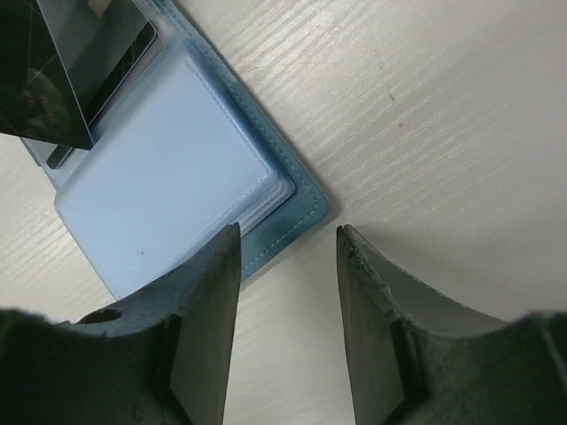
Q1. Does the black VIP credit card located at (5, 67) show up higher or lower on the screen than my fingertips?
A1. higher

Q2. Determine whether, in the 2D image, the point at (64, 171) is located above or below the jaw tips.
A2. above

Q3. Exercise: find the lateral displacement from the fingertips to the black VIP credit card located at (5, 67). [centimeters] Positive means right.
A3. -10

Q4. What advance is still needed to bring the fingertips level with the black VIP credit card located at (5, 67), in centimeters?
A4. 5

